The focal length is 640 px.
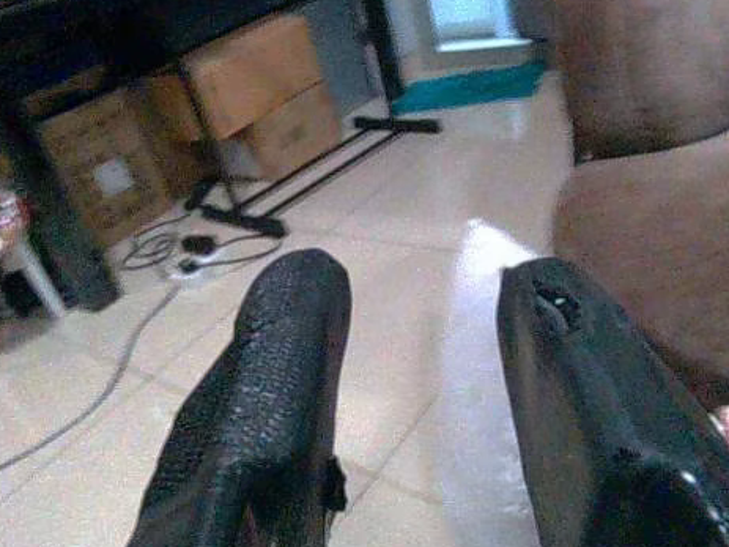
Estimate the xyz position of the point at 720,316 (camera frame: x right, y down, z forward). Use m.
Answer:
(0.278, 0.033, 0.496)

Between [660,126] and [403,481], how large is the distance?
0.59m

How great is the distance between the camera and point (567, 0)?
27.88 inches

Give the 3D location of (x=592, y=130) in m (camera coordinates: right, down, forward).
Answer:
(0.274, -0.171, 0.753)

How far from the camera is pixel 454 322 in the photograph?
647mm

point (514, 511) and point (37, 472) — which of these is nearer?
point (514, 511)

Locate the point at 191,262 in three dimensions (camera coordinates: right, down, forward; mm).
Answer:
(-419, -28, 1576)

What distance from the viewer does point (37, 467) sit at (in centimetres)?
117.2

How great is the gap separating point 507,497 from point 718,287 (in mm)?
252

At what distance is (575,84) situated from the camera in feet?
2.40

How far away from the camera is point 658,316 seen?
0.54 meters

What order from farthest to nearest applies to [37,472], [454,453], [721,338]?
[37,472] → [454,453] → [721,338]

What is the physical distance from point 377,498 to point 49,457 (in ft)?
2.10

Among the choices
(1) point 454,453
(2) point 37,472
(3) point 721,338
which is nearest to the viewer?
(3) point 721,338

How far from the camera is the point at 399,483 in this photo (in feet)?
3.09

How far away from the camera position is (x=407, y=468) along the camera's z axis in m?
0.96

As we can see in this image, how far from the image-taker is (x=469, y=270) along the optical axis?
65.0 centimetres

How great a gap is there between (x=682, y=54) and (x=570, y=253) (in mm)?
264

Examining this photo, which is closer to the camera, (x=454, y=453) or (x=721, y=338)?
(x=721, y=338)

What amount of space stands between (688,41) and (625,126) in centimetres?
11.2

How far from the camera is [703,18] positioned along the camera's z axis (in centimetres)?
69.1

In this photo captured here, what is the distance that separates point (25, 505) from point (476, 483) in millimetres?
849
